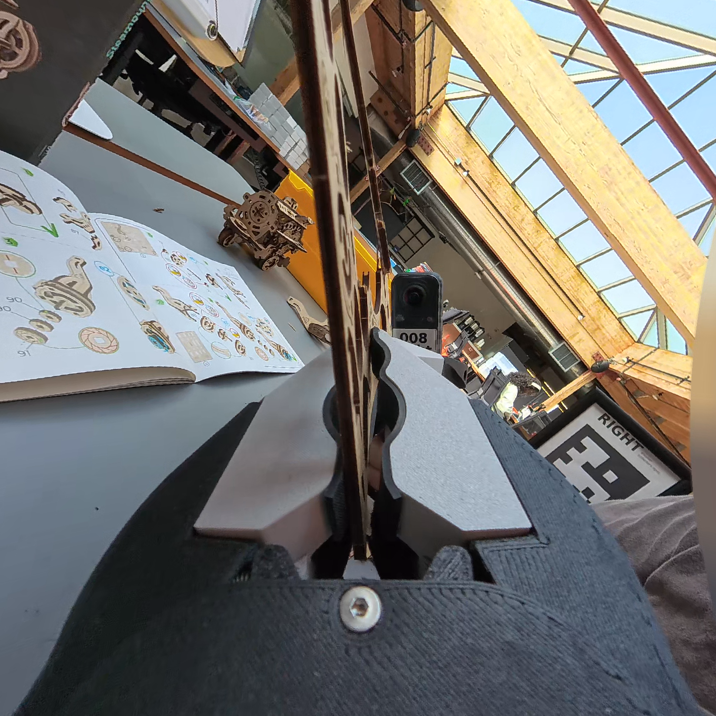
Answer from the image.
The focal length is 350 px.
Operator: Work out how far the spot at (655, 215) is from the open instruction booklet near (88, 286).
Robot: 5.146 meters
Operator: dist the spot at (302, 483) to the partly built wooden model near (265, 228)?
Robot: 0.381 meters
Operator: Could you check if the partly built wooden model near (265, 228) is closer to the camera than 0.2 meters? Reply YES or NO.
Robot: NO
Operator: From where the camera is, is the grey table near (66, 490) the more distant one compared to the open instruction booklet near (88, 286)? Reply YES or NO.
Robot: NO
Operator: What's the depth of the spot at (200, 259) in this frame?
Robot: 0.330 meters
